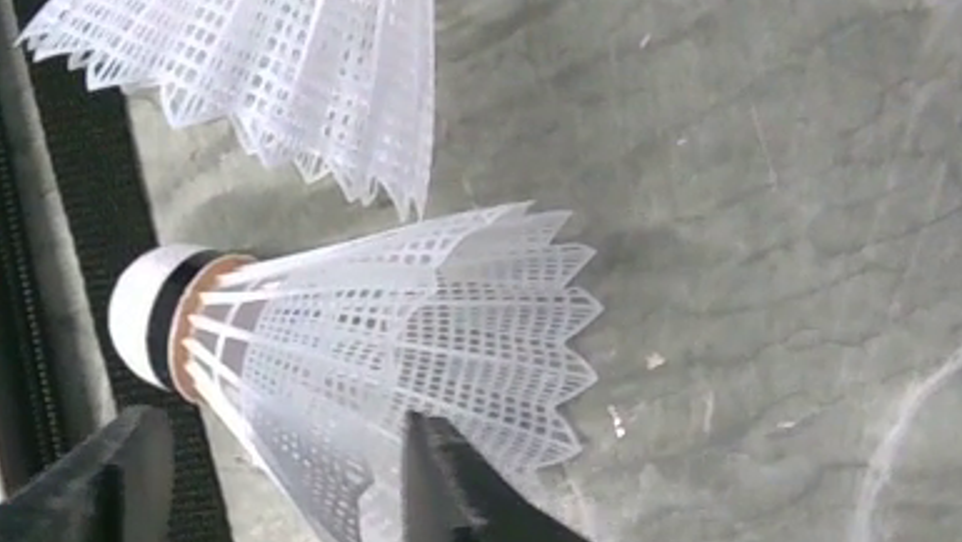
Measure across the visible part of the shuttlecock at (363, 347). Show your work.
True size ≈ 5.3 cm
Edge pixels: (257, 462), (494, 208)
Apparent size = sqrt((494 - 257)^2 + (462 - 208)^2) = 347 px
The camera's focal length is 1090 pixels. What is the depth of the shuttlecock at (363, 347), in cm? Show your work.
Distance = focal length * true size / apparent size = 1090 * 5.3 / 347 = 16.6 cm
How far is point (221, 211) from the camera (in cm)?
20.2
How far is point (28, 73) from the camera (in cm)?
20.9
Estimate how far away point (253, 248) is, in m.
0.201
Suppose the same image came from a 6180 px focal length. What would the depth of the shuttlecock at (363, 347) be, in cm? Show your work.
Distance = focal length * true size / apparent size = 6180 * 5.3 / 347 = 94.4 cm
